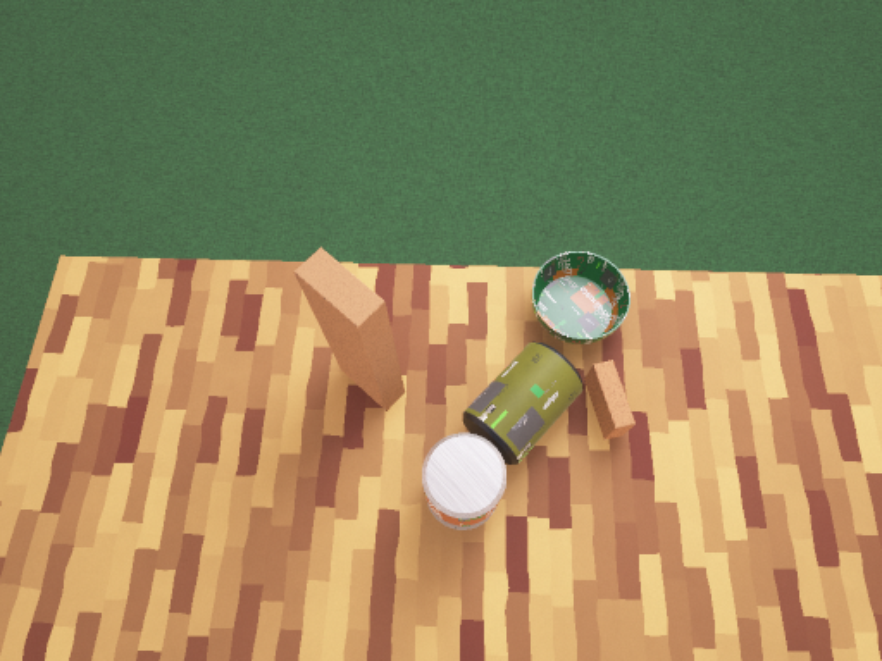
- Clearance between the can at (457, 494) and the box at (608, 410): 0.123 metres
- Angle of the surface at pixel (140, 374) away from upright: 90 deg
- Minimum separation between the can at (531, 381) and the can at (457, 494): 0.012 metres
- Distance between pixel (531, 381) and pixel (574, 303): 0.147 metres
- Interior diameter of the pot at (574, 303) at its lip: 0.102 metres
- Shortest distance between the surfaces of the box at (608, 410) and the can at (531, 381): 0.015 metres
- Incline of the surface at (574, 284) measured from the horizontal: 2 deg
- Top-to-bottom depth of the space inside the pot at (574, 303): 0.037 metres
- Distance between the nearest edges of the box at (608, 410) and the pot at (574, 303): 0.029 metres
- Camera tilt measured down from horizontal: 67 deg
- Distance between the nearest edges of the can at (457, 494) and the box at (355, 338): 0.080 metres
